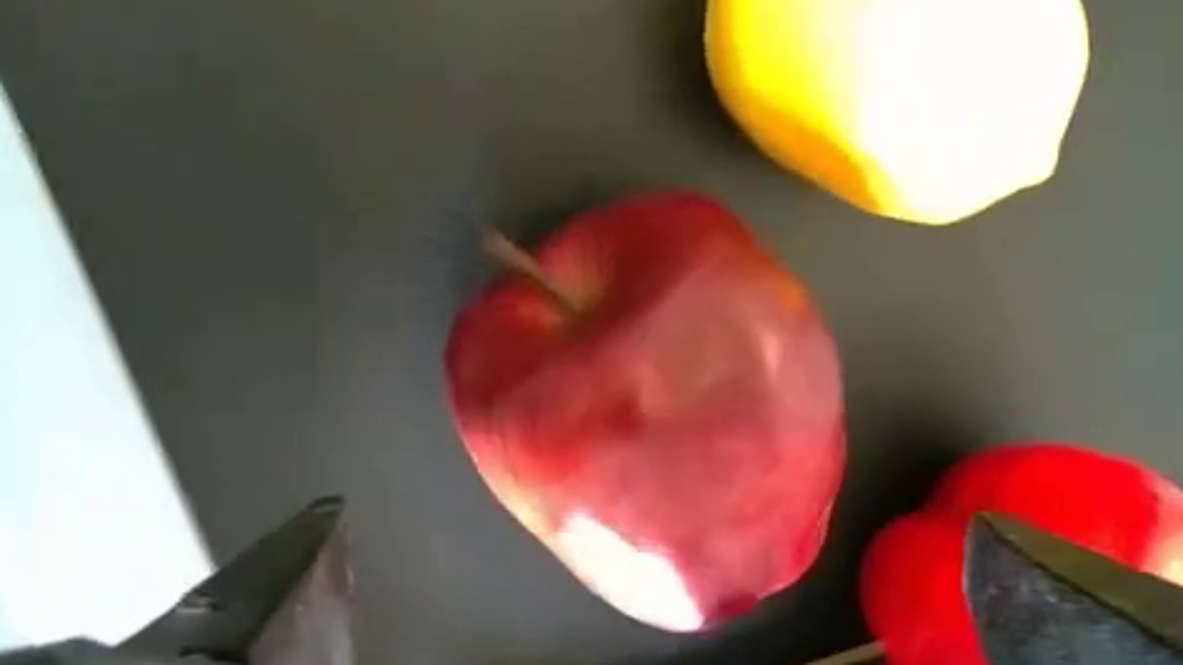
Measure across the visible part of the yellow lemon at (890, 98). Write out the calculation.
Real size ≈ 5.8 cm
Edge pixels: (719, 98), (1076, 98)
Apparent size = 1076 - 719 = 357 px
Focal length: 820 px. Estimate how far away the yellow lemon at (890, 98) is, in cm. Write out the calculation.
Depth = focal length · real size / apparent size = 820 · 5.8 / 357 = 13.3 cm
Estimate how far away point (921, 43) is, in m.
0.122
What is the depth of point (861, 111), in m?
0.128
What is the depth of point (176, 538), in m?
0.163
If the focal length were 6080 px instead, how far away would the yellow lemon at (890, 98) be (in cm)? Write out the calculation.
Depth = focal length · real size / apparent size = 6080 · 5.8 / 357 = 98.8 cm
